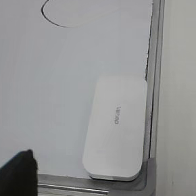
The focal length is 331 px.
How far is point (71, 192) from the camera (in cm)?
33.3
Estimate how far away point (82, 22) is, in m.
0.493
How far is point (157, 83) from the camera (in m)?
0.419
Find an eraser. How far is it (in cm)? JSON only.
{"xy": [115, 127], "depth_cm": 35.3}
